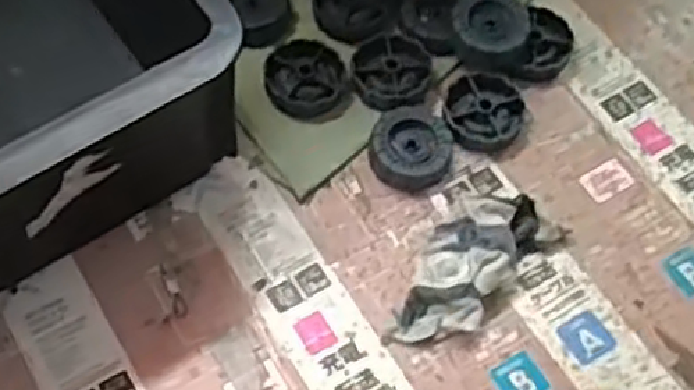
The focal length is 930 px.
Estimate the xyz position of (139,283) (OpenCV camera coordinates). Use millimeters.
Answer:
(-92, 39, 409)

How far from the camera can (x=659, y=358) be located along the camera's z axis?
0.40m

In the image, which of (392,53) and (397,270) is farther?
(392,53)

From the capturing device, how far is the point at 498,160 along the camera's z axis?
445 millimetres

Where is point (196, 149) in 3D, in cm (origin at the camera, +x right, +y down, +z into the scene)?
(-6.7, -2.0, 41.2)

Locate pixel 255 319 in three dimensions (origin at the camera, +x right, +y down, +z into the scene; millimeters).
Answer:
(-40, 54, 403)

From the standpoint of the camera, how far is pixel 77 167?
359 mm

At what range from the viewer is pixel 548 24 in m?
0.47

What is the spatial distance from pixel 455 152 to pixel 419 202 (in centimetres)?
3.4

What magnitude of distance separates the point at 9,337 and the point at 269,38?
18.8 cm

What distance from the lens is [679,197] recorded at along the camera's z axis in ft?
1.44

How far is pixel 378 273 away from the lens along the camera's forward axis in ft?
1.36

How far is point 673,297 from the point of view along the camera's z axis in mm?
415

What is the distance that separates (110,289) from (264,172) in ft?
0.29

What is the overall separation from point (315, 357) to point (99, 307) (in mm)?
96

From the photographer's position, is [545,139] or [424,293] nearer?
[424,293]

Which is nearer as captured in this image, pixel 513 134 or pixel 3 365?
pixel 3 365

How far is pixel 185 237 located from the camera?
0.42m

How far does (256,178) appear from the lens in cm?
43.4

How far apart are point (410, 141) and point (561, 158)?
0.239 feet

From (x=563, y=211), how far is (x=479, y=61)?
0.09 meters
